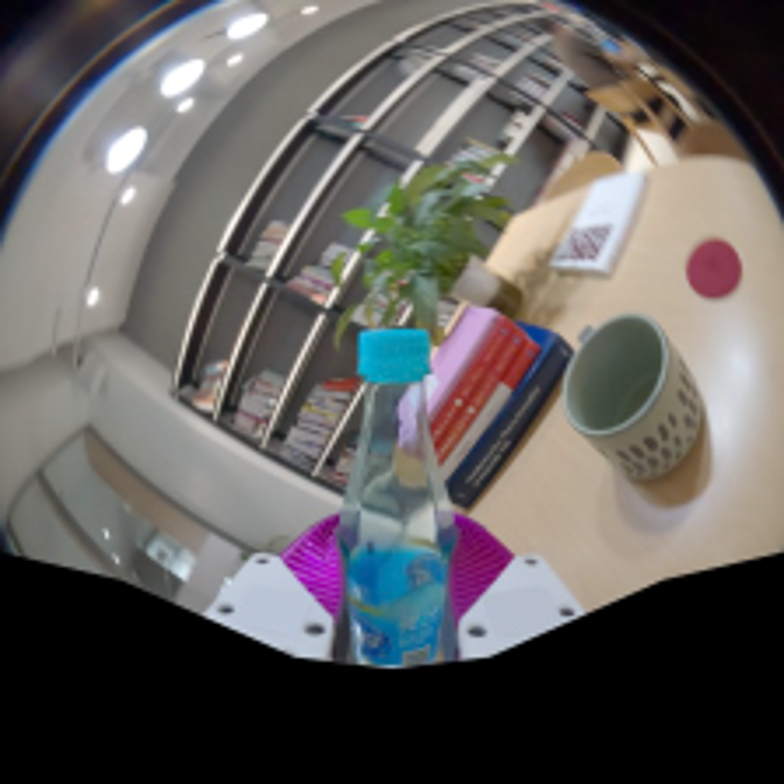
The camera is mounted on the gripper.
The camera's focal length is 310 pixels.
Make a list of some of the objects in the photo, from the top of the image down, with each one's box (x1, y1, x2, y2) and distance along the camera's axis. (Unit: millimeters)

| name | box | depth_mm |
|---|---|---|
| green potted plant | [336, 154, 522, 346] | 418 |
| red book | [434, 318, 525, 462] | 336 |
| red book | [430, 318, 508, 448] | 366 |
| dark blue book | [448, 322, 574, 508] | 370 |
| red book | [438, 322, 539, 462] | 339 |

